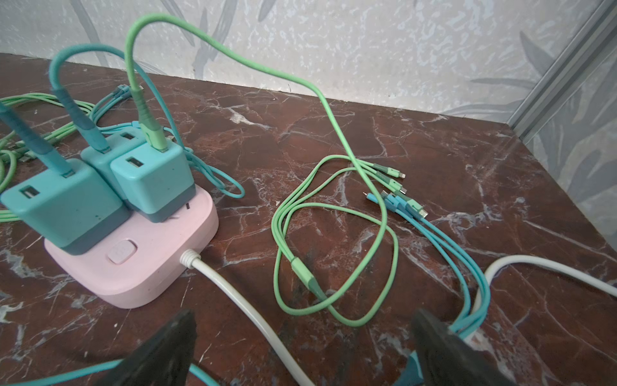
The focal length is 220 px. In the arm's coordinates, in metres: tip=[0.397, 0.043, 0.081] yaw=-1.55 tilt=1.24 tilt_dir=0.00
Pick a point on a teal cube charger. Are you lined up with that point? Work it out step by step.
Teal cube charger: pixel (153, 174)
Where the gripper would land if lowered vertically: (292, 351)
Offset right in the image: about -0.094 m
Offset up in the image: about 0.079 m
Image right, in the arm's axes = (cos(yaw), sin(yaw)) = (cos(-1.55), sin(-1.55)) = (0.021, -1.000)
Image up, in the arm's axes = (-sin(yaw), cos(yaw)) = (1.000, 0.021)
Move = offset right * image right + offset up * image up = -0.094 * (0.021, -1.000) + 0.079 * (1.000, 0.021) = (0.077, 0.096) m
Goal = tip + move = (0.397, 0.043) + (0.077, 0.096) = (0.474, 0.139) m
Length of the move = sqrt(0.077^2 + 0.096^2) = 0.123 m
Lined up (within 0.02 m)? 0.123 >= 0.02, so no
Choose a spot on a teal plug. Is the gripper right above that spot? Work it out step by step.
Teal plug: pixel (123, 141)
Where the gripper would land if lowered vertically: (292, 351)
Offset right in the image: about -0.126 m
Offset up in the image: about 0.106 m
Image right, in the arm's axes = (cos(yaw), sin(yaw)) = (cos(-1.55), sin(-1.55)) = (0.021, -1.000)
Image up, in the arm's axes = (-sin(yaw), cos(yaw)) = (1.000, 0.021)
Move = offset right * image right + offset up * image up = -0.126 * (0.021, -1.000) + 0.106 * (1.000, 0.021) = (0.103, 0.128) m
Goal = tip + move = (0.397, 0.043) + (0.103, 0.128) = (0.500, 0.171) m
Length of the move = sqrt(0.103^2 + 0.128^2) = 0.164 m
Lined up (within 0.02 m)? 0.164 >= 0.02, so no
